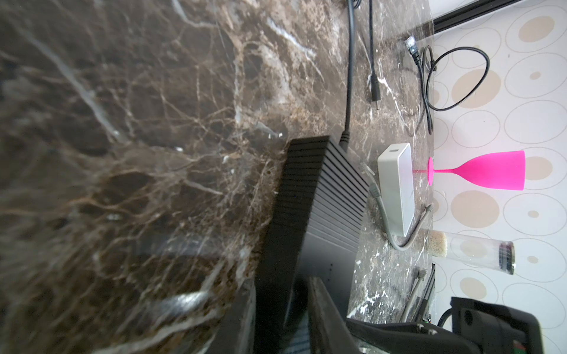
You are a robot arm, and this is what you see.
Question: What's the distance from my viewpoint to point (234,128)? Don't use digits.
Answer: Ninety-six millimetres.

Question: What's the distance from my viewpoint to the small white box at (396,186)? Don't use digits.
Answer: Two hundred thirty-seven millimetres.

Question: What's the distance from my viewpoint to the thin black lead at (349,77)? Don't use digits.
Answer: One hundred eighty-three millimetres.

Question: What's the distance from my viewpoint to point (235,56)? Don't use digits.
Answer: Ninety-six millimetres.

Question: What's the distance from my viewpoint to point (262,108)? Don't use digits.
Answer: One hundred nine millimetres.

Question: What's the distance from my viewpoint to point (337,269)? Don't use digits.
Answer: One hundred seventeen millimetres.

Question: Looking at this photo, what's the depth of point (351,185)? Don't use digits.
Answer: One hundred twenty-seven millimetres.

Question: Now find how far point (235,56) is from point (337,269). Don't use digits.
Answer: One hundred twenty-one millimetres.

